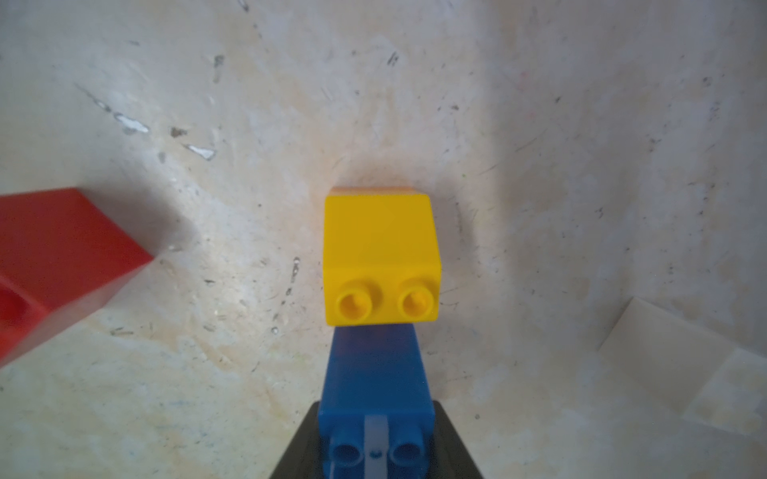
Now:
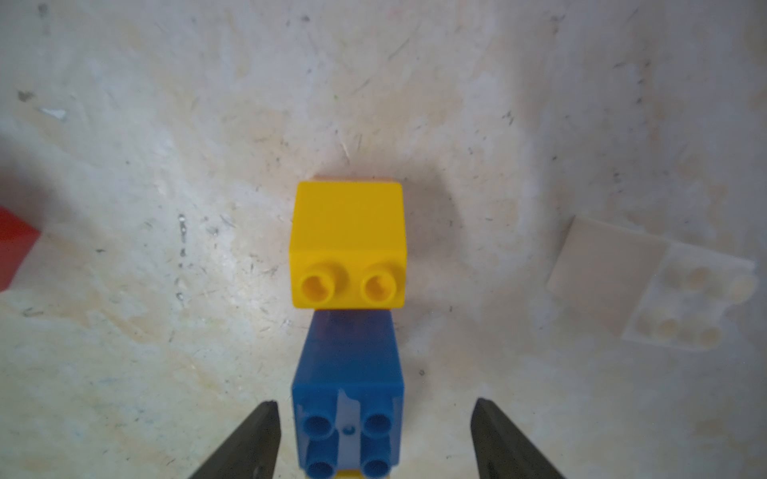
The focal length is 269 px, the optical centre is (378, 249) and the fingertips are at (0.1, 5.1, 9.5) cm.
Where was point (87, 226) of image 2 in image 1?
[202, 257]
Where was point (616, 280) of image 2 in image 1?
[678, 367]
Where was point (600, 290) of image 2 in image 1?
[661, 371]
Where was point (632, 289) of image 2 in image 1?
[696, 378]
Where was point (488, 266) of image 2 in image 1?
[554, 330]
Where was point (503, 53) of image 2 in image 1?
[607, 161]
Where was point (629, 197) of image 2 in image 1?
[677, 287]
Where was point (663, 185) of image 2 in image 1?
[704, 280]
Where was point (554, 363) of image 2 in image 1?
[589, 417]
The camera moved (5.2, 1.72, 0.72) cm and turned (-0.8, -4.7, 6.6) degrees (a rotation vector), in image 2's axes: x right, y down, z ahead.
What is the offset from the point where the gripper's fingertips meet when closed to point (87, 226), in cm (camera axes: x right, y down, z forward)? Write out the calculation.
Match in image 1: (202, 257)
Lens distortion: small
Corrected for the turn = (202, 257) rotated by (0.8, 4.7, -6.6) degrees = (234, 271)
Disparity in x = 234 − 87 = 147 px
Pixels from centre = 234 − 378 = -144 px
Depth = (focal length × move right − pixels from centre × move ahead) / disparity = (269 × 5.2 − (-144) × 0.72) / 147 = (1398.8 − (-103.68)) / 147 = 1502.48 / 147 = 10.2 cm
Right of the camera = (x − centre x) × depth / focal length = (87 − 378) × 10.2 / 269 = -11.0 cm
Down from the camera = (y − centre y) × depth / focal length = (226 − 249) × 10.2 / 269 = -0.9 cm
Offset = (right, down, depth) − fingertips = (-11.0, -0.9, 10.2) − (0.1, 5.1, 9.5) = (-11.1, -6.0, 0.7) cm
Would the fingertips close on that exact spot? no
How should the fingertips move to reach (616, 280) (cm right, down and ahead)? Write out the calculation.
Match in image 1: (678, 367)
Lens distortion: small
Corrected for the turn = (678, 367) rotated by (0.8, 4.7, -6.6) degrees = (744, 335)
Disparity in x = 744 − 616 = 128 px
Pixels from centre = 744 − 378 = 366 px
Depth = (focal length × move right − pixels from centre × move ahead) / disparity = (269 × 5.2 − 366 × 0.72) / 128 = (1398.8 − 263.52) / 128 = 1135.28 / 128 = 8.9 cm
Right of the camera = (x − centre x) × depth / focal length = (616 − 378) × 8.9 / 269 = 7.9 cm
Down from the camera = (y − centre y) × depth / focal length = (280 − 249) × 8.9 / 269 = 1.0 cm
Offset = (right, down, depth) − fingertips = (7.9, 1.0, 8.9) − (0.1, 5.1, 9.5) = (7.8, -4.1, -0.6) cm
Would the fingertips close on that exact spot? no
